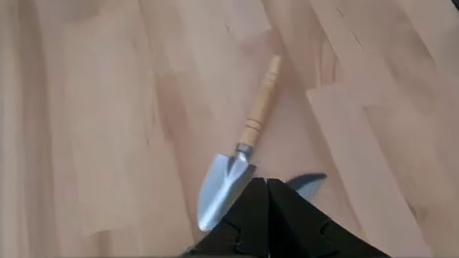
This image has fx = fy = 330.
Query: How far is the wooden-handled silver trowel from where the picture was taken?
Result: 0.291 m
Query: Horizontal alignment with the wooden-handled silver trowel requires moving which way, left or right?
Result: Left
